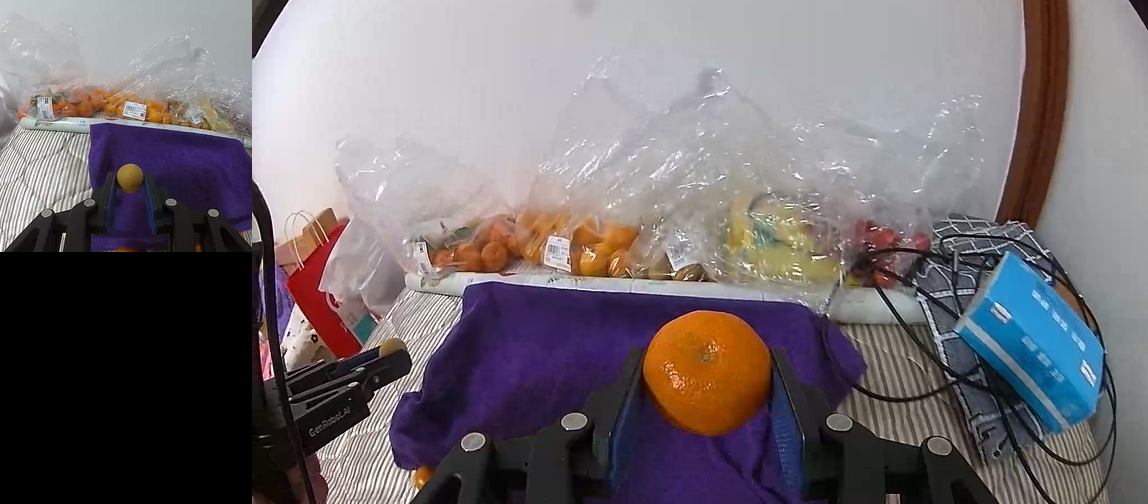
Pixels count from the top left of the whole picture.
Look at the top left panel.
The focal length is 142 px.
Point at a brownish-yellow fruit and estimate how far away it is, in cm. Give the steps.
Position in the image: (130, 177)
Edge pixels: (130, 163), (130, 193)
Apparent span = 193 - 163 = 30 px
Real span ≈ 2.5 cm
Depth = focal length * real span / apparent span = 142 * 2.5 / 30 = 11.8 cm
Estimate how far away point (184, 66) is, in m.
0.313
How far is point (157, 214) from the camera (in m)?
0.072
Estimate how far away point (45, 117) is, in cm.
26.1
